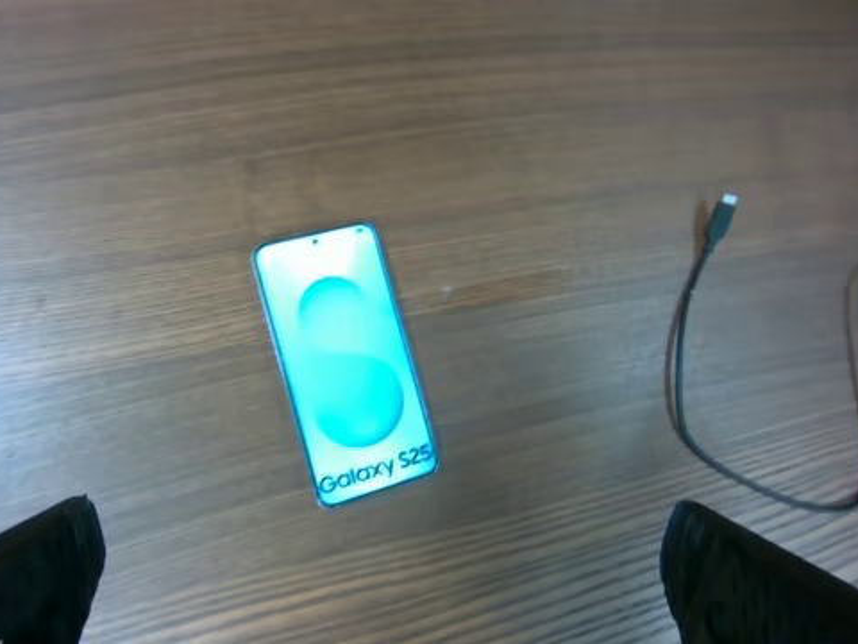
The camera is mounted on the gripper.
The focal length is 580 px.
Prompt: How far away from the fingertips is the phone? In centimeters, please.
Response: approximately 22.3 centimetres

